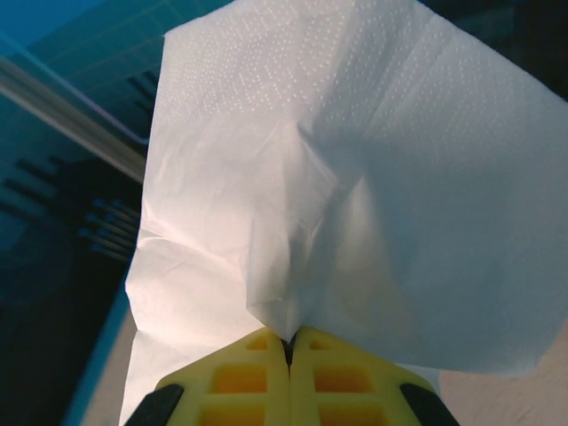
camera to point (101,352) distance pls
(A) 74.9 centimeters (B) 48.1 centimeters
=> (A) 74.9 centimeters
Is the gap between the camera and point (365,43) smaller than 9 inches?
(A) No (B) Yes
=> (B) Yes
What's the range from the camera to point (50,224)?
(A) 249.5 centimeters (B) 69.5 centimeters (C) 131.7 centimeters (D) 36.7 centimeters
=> (B) 69.5 centimeters
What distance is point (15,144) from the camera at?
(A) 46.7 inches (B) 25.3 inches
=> (B) 25.3 inches
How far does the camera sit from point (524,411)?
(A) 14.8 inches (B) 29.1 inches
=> (A) 14.8 inches
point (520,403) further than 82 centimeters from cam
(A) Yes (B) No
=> (B) No
